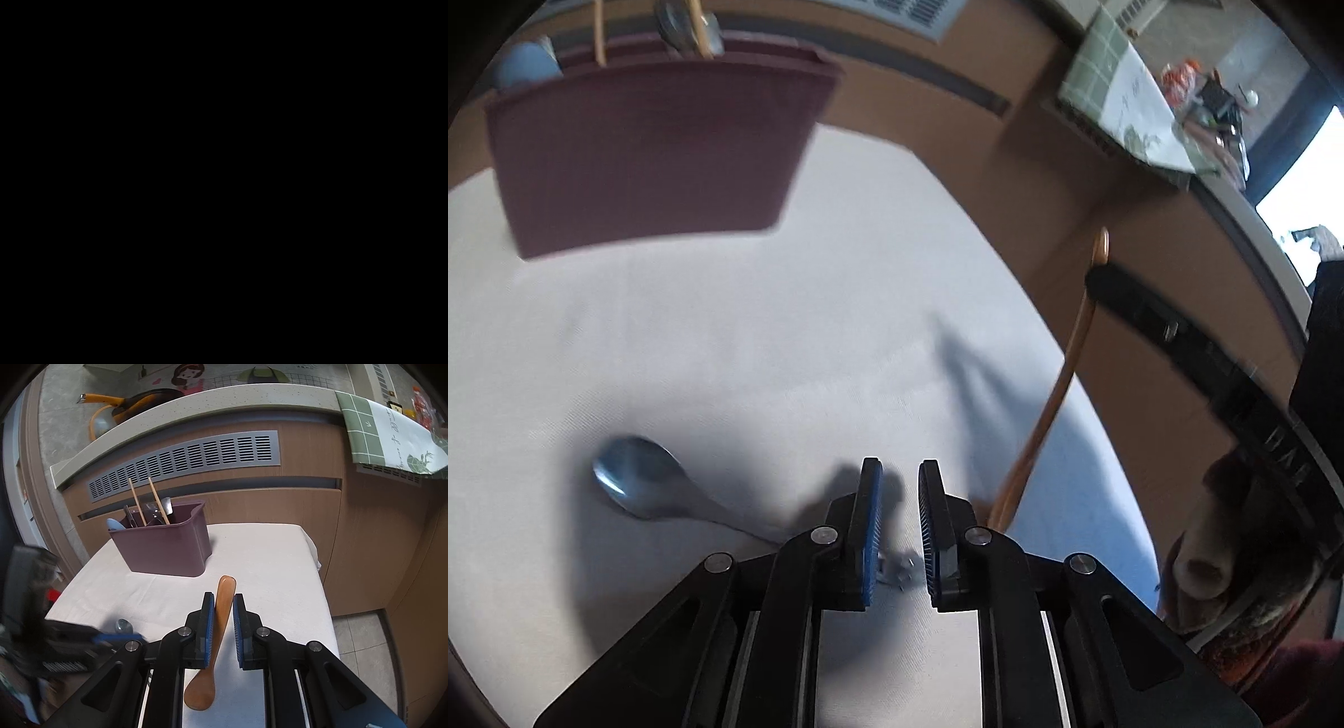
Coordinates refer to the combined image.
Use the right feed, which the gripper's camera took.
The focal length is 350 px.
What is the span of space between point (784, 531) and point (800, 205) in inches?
7.84

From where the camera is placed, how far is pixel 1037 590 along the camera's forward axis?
6.4 cm

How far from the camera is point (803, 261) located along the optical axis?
0.595 feet

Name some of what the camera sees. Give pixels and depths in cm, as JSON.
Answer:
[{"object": "metal spoon", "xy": [639, 482], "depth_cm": 9.3}]

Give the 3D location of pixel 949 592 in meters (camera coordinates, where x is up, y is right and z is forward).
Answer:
(-0.048, 0.012, 0.066)

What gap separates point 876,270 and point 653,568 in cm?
19.2

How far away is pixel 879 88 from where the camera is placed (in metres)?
0.264

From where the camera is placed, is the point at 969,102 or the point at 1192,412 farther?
the point at 1192,412

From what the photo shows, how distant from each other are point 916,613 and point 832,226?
0.221m

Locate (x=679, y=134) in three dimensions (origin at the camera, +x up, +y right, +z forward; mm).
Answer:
(110, -98, 103)

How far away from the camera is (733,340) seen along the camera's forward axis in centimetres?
14.0

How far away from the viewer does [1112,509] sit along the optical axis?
0.197 m

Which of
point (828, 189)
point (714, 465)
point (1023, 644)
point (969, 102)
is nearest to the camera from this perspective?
point (1023, 644)

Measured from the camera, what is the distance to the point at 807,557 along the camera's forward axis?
69 mm

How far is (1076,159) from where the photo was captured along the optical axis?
0.460 metres

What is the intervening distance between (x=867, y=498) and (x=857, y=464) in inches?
1.72

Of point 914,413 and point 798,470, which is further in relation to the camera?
point 914,413

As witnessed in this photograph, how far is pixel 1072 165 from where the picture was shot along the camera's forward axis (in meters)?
0.469
